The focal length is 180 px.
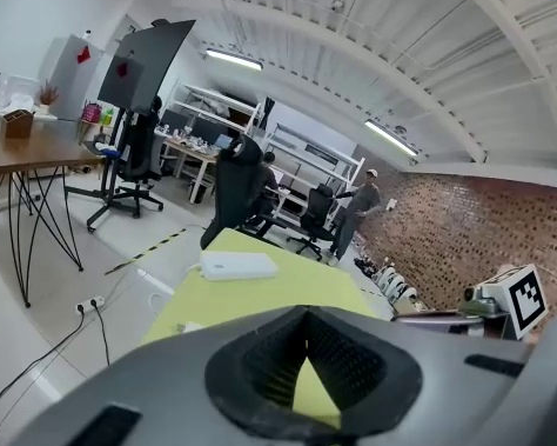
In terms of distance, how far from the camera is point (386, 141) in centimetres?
336.0

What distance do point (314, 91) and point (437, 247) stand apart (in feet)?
11.97

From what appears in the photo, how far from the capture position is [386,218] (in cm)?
378.0

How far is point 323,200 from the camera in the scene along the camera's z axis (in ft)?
9.02

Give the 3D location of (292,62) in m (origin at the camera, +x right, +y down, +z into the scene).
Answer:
(0.153, -2.916, 2.574)

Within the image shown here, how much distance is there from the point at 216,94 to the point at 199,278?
3.87 metres

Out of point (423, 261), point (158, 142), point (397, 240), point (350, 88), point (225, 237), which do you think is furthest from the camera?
point (397, 240)

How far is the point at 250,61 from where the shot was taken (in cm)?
234.1

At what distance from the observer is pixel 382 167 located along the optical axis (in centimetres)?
484.9

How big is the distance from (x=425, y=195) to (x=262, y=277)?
12.252 ft

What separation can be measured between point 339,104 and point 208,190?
312.4 cm

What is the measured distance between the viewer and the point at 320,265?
780mm

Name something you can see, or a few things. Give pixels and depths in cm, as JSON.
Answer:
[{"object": "white strip", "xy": [240, 267], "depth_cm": 46.2}]

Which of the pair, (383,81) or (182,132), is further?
(182,132)

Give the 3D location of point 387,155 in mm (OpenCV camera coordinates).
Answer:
(2466, -1565, 3462)

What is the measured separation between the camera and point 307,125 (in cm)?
564.3

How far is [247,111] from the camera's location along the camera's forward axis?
10.617 ft

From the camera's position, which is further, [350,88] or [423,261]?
[350,88]
